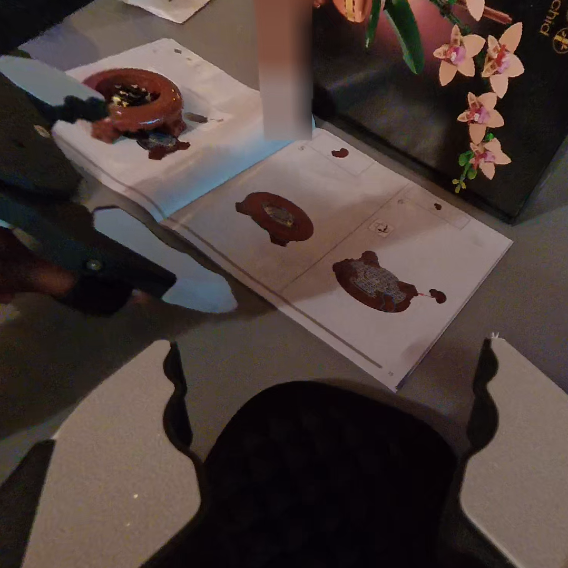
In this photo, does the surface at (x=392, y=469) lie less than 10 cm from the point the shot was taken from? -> no
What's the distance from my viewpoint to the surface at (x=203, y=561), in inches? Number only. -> 2.7
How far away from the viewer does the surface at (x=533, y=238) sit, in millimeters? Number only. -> 330
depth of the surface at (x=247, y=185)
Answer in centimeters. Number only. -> 35.0
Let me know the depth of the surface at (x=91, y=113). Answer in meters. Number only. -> 0.280
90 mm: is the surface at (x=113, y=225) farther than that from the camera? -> yes
